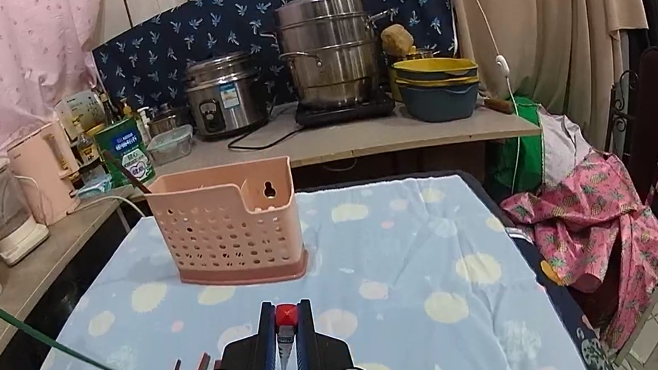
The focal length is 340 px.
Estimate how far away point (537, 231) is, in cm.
71.9
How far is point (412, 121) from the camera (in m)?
0.815
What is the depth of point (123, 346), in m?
0.380
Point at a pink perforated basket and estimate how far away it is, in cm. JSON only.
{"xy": [229, 224], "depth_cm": 40.0}
